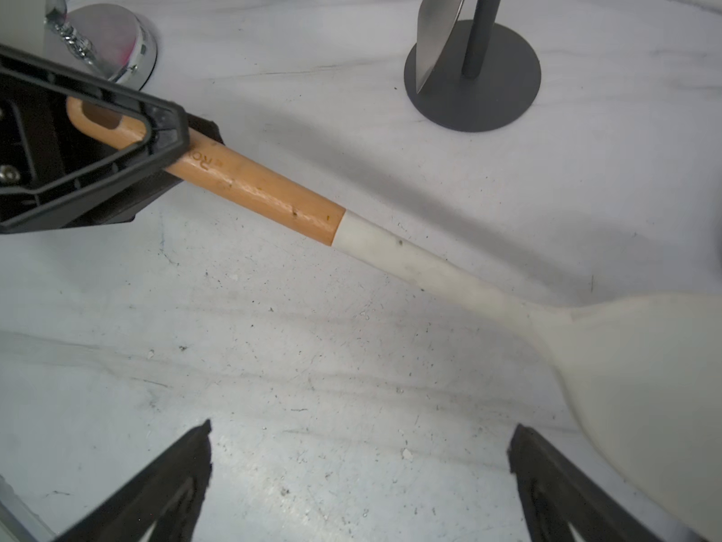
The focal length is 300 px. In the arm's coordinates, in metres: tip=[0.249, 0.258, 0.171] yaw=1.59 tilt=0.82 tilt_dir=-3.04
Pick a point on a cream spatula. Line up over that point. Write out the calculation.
Cream spatula: pixel (261, 188)
Where the gripper would land: (380, 413)
Error right in the picture ≈ -0.043 m
Error up in the picture ≈ 0.088 m
Picture right, in the arm's axes = (cos(yaw), sin(yaw)) = (cos(1.59), sin(1.59)) = (-0.019, 1.000)
Picture up, in the arm's axes = (-sin(yaw), cos(yaw)) = (-1.000, -0.019)
Move = error right * picture right + error up * picture up = -0.043 * (-0.019, 1.000) + 0.088 * (-1.000, -0.019) = (-0.087, -0.045) m
New position = tip + move = (0.249, 0.258) + (-0.087, -0.045) = (0.162, 0.213) m
Distance to move = sqrt((-0.087)^2 + (-0.045)^2) = 0.098 m
Lined up before moving (within 0.02 m)? 0.098 >= 0.02, so no
